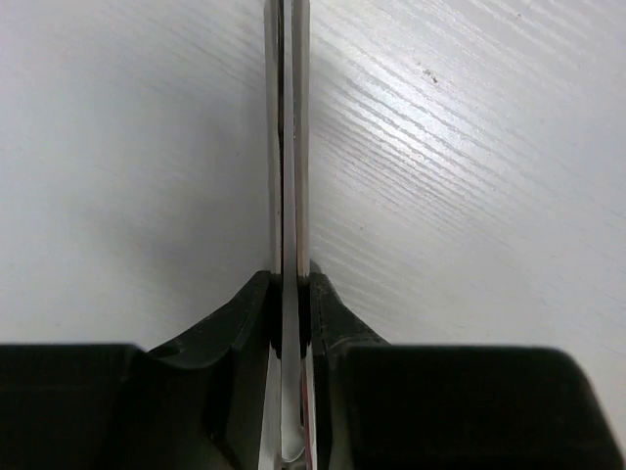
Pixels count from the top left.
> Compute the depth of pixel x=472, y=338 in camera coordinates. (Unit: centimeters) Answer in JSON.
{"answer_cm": 16.3}
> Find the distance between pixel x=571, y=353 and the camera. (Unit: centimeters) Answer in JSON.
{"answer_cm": 16.8}
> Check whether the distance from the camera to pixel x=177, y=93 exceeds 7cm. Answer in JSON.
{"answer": true}
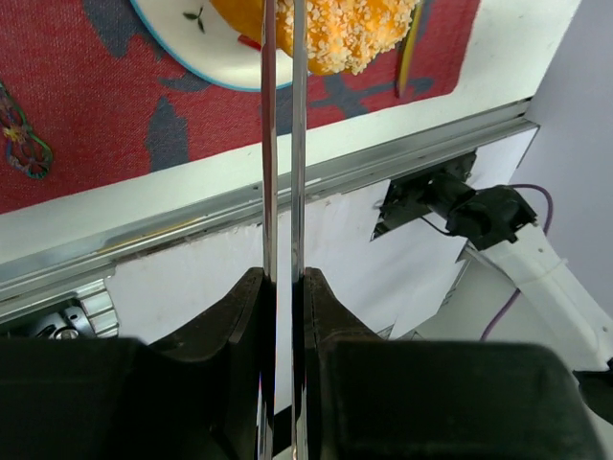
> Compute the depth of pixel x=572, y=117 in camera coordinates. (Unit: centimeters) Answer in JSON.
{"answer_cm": 65.8}
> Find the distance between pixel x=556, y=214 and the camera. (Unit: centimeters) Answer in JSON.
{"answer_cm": 74.2}
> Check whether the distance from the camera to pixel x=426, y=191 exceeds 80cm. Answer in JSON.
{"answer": false}
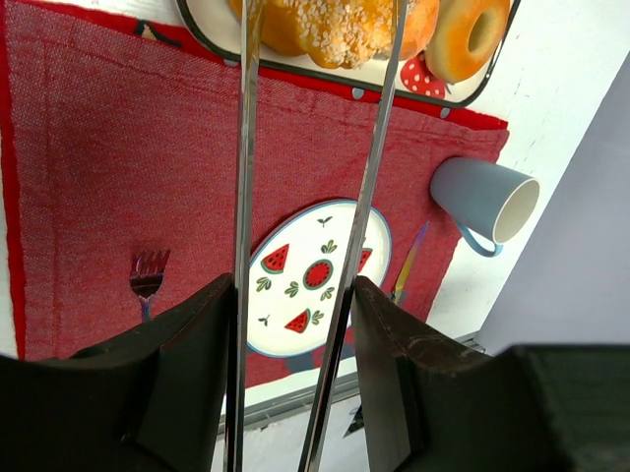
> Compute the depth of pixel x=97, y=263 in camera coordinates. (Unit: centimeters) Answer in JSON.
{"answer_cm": 30.1}
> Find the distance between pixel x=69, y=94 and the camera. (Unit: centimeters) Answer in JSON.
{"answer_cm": 23.7}
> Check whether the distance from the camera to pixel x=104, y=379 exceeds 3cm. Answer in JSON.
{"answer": true}
